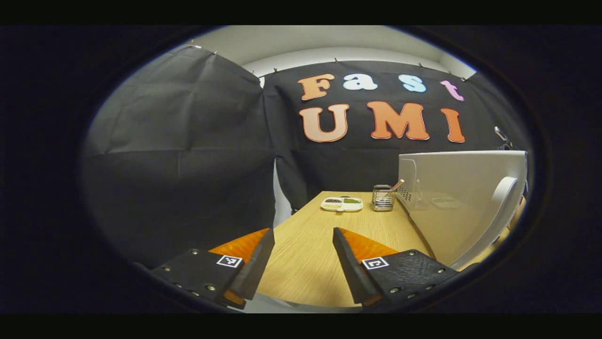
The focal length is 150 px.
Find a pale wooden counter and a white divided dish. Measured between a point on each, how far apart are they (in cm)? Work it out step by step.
Pale wooden counter: at (310, 254), depth ≈ 28.6 cm
White divided dish: at (342, 204), depth ≈ 59.4 cm
Gap across the image ≈ 15.8 cm
Depth gap = 59.4 - 28.6 = 30.8 cm
Straight-line distance = √(gap across the image² + depth gap²) = √(15.8² + 30.8²) = 34.6 cm
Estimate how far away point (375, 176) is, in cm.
85.1
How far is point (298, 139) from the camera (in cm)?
104.3
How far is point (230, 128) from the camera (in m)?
0.76
